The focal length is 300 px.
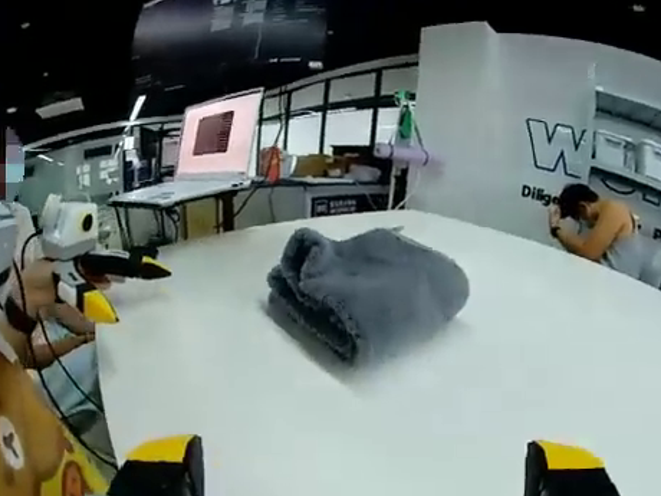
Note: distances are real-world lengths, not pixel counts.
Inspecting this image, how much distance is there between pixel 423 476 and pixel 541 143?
2696mm

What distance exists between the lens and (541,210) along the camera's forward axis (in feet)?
6.778

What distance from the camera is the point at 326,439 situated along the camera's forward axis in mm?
214

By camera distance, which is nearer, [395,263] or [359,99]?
[395,263]

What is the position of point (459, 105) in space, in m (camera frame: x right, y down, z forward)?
(1.151, -1.403, 2.460)

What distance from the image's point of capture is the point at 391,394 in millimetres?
269

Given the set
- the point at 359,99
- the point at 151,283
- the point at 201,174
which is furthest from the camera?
the point at 359,99

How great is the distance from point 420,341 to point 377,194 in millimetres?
2392

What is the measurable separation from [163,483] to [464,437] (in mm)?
247

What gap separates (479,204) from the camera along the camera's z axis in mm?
2460

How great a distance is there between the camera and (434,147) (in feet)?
8.847

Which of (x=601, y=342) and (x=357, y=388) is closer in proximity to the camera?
(x=357, y=388)

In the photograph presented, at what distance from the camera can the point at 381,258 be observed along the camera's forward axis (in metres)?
0.419

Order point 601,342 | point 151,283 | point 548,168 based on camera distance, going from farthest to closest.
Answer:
1. point 548,168
2. point 151,283
3. point 601,342

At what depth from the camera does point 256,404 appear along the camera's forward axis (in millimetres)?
250

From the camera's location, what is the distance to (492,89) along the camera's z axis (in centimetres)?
219.3

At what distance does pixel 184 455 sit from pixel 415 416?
22.4 cm

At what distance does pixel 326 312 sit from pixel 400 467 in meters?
0.188

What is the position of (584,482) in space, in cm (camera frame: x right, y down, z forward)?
(7.1, 6.4, 4.2)

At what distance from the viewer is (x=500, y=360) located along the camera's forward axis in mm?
321

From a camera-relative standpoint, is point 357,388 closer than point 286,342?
Yes

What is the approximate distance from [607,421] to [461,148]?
272.7cm

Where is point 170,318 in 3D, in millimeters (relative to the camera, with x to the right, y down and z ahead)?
(-244, 95, 401)
